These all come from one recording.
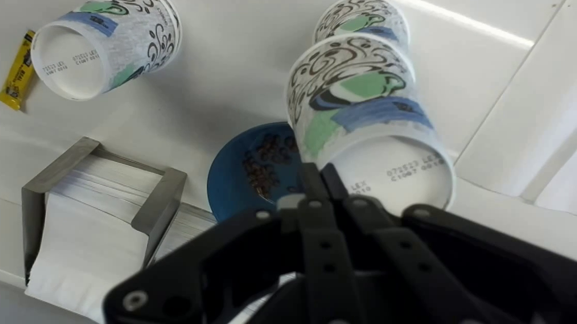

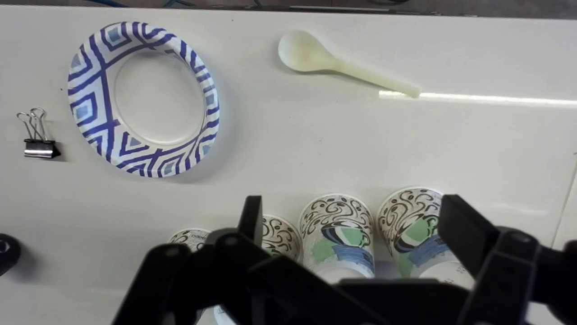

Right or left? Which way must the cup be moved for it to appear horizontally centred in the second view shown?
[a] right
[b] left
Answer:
b
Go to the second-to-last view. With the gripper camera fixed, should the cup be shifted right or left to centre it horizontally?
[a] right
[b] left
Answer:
a
